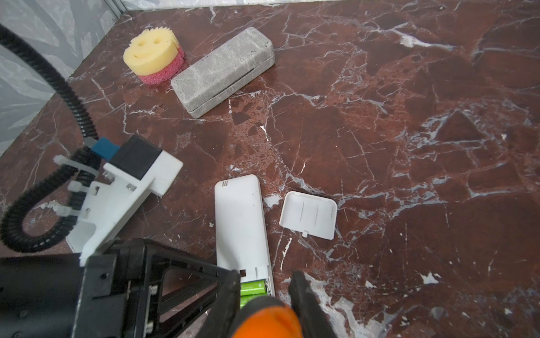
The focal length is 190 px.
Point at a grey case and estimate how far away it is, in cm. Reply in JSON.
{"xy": [242, 58], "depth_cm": 28.3}
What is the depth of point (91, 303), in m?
0.100
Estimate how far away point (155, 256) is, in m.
0.129
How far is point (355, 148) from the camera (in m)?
0.229
